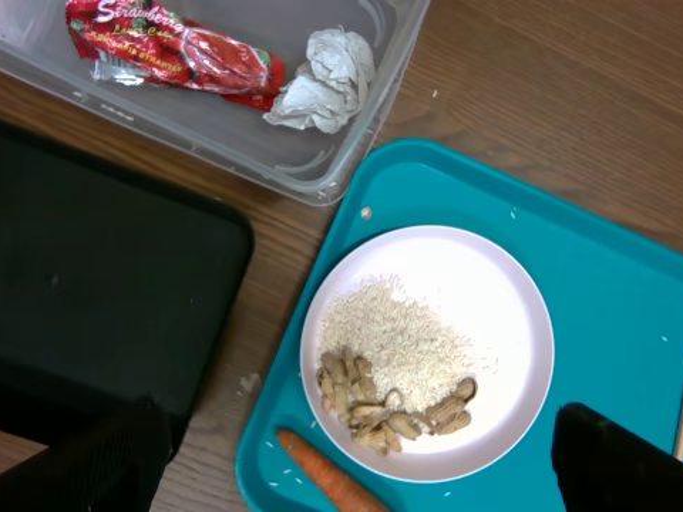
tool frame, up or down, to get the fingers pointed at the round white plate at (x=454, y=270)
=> down
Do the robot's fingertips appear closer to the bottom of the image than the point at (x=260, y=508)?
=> no
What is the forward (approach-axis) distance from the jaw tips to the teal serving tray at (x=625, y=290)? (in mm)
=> 248 mm
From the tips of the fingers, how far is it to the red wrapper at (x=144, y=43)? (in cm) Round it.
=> 31 cm
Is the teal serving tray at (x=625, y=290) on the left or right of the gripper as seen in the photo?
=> right
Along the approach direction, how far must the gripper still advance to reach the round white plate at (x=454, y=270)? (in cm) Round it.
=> 24 cm
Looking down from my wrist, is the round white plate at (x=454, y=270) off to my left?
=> no
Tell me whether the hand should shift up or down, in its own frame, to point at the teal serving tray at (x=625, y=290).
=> down
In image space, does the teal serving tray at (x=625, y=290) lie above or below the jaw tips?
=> above
